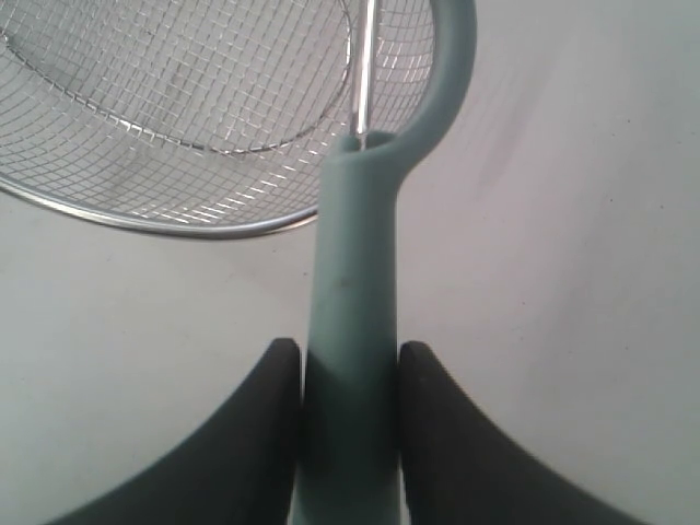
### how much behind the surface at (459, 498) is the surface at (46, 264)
The surface at (46, 264) sits deeper in the scene than the surface at (459, 498), by 22.5 cm.

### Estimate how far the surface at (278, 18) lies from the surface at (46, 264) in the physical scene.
A string stretched from the surface at (46, 264) to the surface at (278, 18) would measure 17.7 cm.

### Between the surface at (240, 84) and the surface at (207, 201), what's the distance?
A straight line from the surface at (240, 84) to the surface at (207, 201) would be 6.3 cm long.

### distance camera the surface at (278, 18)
The z-distance from the camera to the surface at (278, 18) is 27.6 cm.

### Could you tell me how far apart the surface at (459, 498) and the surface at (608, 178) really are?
The actual distance between the surface at (459, 498) and the surface at (608, 178) is close to 23.6 cm.

